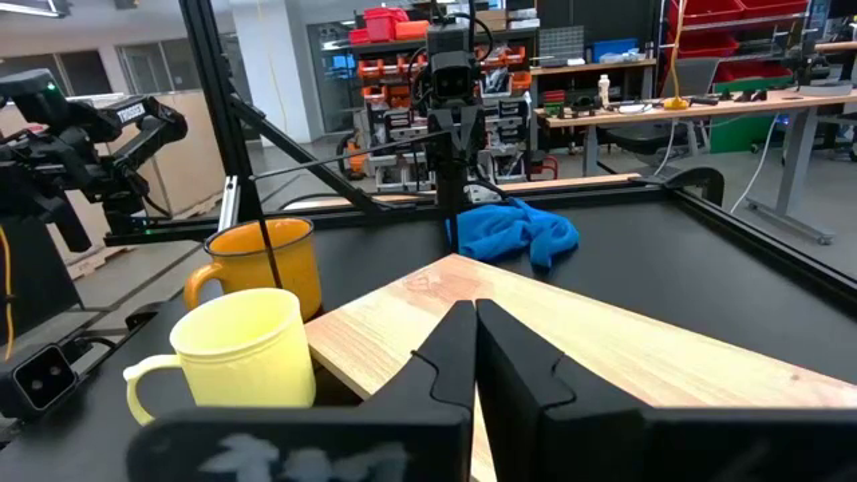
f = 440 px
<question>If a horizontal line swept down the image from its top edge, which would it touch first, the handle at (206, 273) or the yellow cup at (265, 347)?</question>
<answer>the handle</answer>
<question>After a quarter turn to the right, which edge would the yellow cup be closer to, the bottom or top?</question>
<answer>top</answer>
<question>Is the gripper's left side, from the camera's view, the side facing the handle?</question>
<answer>yes</answer>
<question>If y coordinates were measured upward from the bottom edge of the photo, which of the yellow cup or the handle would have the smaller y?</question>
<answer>the yellow cup</answer>
